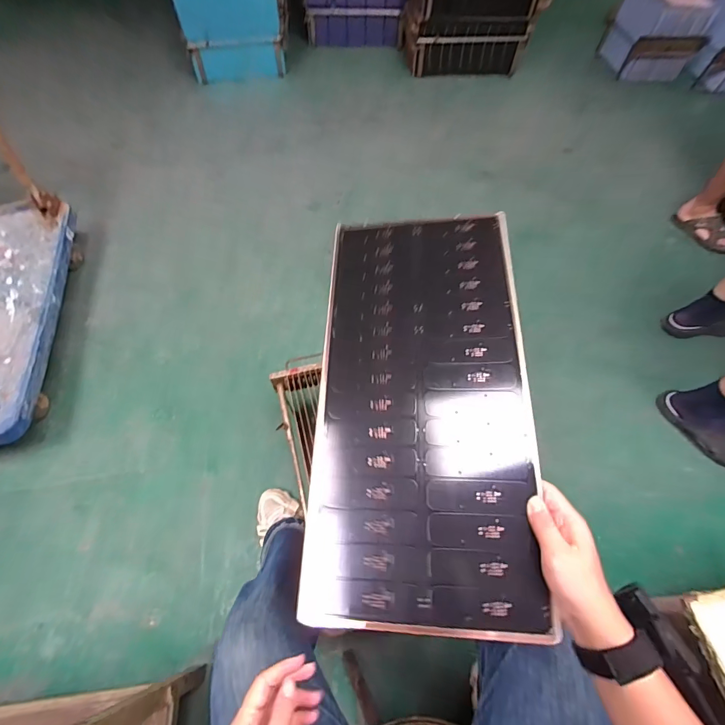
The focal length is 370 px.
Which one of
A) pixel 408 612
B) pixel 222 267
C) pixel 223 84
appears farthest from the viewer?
pixel 223 84

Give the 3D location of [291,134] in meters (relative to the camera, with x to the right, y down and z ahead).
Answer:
(-0.368, -1.183, 1.943)

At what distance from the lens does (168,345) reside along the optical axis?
47.94 inches

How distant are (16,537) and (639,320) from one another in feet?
6.199

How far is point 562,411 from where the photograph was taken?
124.8cm

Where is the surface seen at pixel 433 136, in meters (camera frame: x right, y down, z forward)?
(0.351, -1.122, 1.855)

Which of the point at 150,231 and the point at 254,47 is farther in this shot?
the point at 254,47

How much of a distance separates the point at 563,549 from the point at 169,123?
2.352 m

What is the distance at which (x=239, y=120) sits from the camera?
1.980 meters

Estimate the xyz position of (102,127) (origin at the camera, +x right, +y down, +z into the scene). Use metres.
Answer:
(-1.268, -1.144, 1.826)

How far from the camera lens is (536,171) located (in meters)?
1.639

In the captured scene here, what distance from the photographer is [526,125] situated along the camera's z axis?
70.39 inches

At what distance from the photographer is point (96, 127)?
182.1 centimetres

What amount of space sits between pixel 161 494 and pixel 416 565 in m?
0.849

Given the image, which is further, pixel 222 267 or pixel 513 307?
pixel 222 267

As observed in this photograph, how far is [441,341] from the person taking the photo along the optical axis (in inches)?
18.57

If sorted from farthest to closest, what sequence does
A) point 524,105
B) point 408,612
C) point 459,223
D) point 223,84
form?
point 223,84
point 524,105
point 459,223
point 408,612

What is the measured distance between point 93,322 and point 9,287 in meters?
0.233

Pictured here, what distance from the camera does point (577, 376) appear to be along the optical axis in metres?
1.222

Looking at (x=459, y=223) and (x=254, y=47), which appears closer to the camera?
(x=459, y=223)

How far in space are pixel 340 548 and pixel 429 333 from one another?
0.271 meters

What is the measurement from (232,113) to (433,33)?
115.8cm

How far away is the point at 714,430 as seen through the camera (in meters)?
1.060
